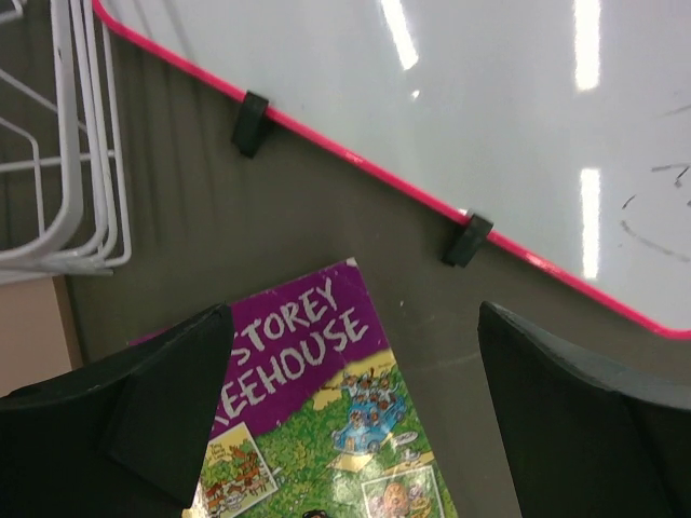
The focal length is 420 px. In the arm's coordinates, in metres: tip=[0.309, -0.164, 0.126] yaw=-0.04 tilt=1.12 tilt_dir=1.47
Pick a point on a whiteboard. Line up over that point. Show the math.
Whiteboard: at (536, 116)
Where the gripper would land: (336, 332)
Error right in the picture ≈ 0.101 m
Error up in the picture ≈ 0.110 m
Picture right, in the arm's axes = (cos(yaw), sin(yaw)) = (cos(-0.04), sin(-0.04)) = (0.999, -0.040)
Picture up, in the arm's axes = (-sin(yaw), cos(yaw)) = (0.040, 0.999)
Move = error right × picture right + error up × picture up = 0.101 × (0.999, -0.040) + 0.110 × (0.040, 0.999) = (0.105, 0.106) m
Goal = tip + move = (0.309, -0.164) + (0.105, 0.106) = (0.414, -0.058) m
Length of the move = √(0.105² + 0.106²) = 0.149 m
Lined up before moving (within 0.02 m)? 0.149 ≥ 0.02, so no
